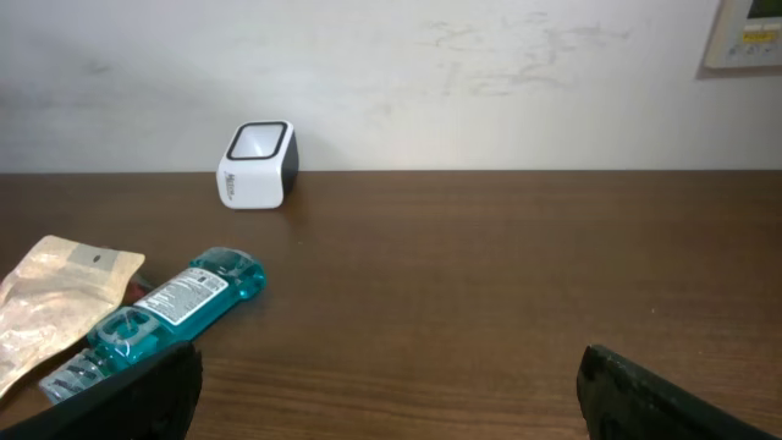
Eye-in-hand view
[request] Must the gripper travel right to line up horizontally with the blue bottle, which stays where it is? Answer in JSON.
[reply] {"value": false}
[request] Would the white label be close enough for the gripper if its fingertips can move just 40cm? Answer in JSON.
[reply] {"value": true}
